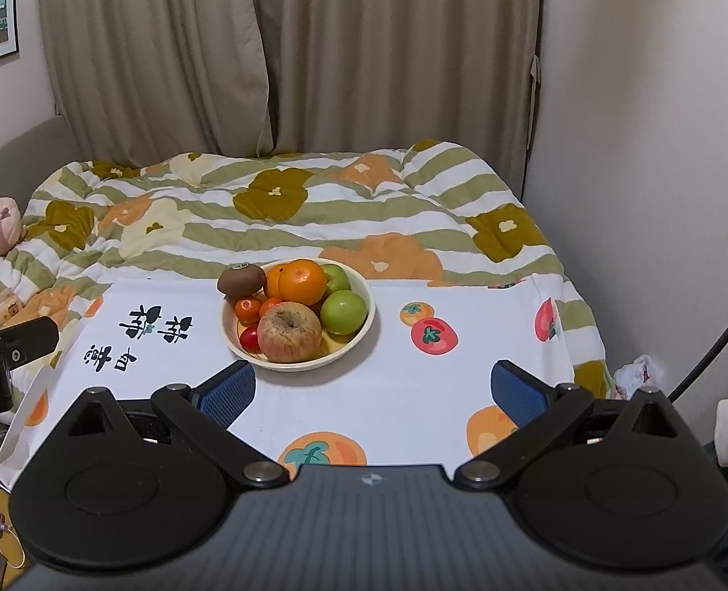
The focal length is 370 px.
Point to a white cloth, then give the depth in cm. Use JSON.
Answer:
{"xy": [414, 383], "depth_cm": 41.4}

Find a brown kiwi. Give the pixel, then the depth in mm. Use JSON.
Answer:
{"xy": [241, 279], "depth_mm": 454}

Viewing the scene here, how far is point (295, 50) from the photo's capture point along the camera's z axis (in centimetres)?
112.0

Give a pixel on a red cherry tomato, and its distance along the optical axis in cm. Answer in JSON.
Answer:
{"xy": [249, 339], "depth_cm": 43.3}

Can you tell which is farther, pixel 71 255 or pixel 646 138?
pixel 71 255

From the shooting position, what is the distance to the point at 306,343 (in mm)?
394

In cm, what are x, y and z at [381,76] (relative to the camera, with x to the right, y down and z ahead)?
(6.3, -83.5, 123.4)

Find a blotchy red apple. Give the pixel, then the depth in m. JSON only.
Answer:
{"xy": [289, 332], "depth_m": 0.389}

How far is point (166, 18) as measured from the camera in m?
0.982

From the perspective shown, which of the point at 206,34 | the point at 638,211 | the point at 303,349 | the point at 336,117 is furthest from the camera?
the point at 336,117

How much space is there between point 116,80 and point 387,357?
1669mm

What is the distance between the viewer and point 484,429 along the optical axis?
1.193 ft

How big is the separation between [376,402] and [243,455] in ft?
1.134

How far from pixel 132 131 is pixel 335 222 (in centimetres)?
120.6

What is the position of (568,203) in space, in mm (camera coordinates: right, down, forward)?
(704, -310, 1108)

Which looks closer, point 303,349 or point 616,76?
point 303,349

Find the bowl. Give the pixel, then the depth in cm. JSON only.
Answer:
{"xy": [299, 363], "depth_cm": 39.1}

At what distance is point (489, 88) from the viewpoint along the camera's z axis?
1240 millimetres

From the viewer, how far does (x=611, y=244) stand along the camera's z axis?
875 mm

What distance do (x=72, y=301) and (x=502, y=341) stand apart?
1.052m

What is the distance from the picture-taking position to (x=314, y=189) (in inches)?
41.20

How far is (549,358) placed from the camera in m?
0.398
